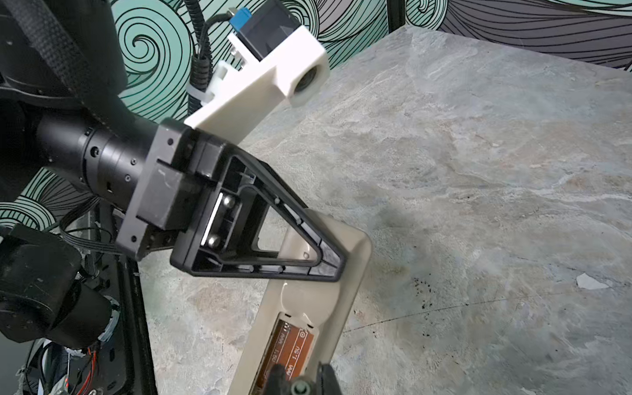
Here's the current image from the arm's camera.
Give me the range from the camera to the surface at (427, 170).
41.1 centimetres.
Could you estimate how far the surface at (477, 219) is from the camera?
34.3 centimetres.
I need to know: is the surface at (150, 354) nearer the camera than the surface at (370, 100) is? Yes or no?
Yes.
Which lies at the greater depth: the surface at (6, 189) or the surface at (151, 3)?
The surface at (151, 3).
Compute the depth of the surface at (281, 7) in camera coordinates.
16.9 centimetres.
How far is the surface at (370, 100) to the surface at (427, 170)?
20.0 centimetres.
